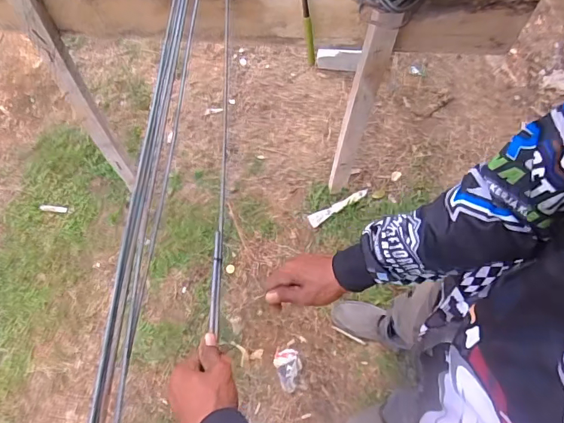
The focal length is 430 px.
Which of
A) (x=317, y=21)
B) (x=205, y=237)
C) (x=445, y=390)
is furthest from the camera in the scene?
(x=205, y=237)

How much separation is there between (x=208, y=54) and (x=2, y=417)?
1.436 meters

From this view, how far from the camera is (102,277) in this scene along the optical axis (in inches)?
55.34

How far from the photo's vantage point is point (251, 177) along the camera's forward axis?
1.525 meters

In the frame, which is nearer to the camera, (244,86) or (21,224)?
(21,224)

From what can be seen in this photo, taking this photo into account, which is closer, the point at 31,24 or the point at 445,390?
the point at 445,390

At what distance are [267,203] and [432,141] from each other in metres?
0.639

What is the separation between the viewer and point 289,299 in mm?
569

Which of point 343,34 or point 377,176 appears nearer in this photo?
point 343,34

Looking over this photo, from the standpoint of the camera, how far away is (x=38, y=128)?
165.7cm

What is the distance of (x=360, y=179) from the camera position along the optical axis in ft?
4.870

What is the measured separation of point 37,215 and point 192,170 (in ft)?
1.822

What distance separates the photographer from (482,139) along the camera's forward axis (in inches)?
58.73

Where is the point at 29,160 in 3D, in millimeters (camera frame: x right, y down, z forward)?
(-941, -193, 1576)

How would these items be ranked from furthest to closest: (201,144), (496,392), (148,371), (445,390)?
(201,144)
(148,371)
(445,390)
(496,392)

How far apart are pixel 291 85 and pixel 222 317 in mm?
943

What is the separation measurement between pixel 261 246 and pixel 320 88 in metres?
0.683

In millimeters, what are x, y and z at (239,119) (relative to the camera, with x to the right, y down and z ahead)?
(-166, -361, 1643)

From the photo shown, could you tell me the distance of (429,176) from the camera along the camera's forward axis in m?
1.466

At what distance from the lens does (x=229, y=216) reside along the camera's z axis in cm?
145.5

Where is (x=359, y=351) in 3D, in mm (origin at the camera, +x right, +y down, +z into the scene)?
(227, 406, 1280)

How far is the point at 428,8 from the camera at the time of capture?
81.1cm

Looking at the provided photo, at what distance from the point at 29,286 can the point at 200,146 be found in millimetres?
732
